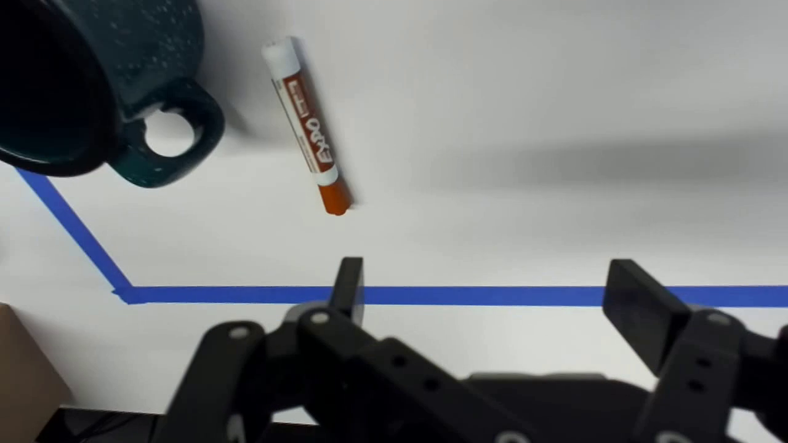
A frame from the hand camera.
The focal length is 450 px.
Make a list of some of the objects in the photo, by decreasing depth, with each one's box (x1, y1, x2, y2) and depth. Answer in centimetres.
orange expo marker: [262, 37, 351, 215]; 25.2 cm
dark teal mug: [0, 0, 225, 188]; 18.1 cm

